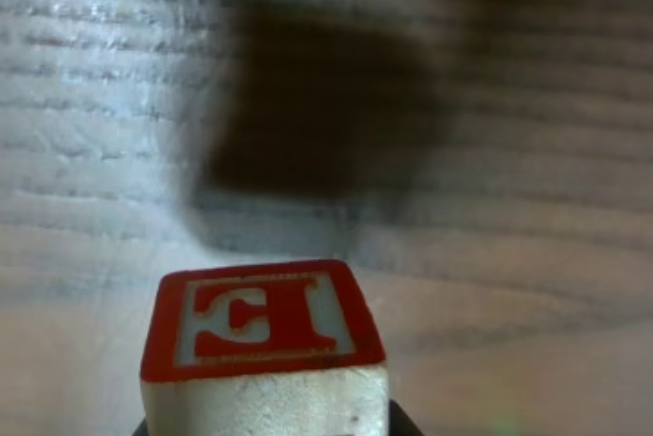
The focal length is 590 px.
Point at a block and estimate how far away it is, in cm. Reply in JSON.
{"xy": [263, 363], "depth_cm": 7.1}
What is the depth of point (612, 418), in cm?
15.5
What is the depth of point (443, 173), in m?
0.093
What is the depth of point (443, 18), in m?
0.074
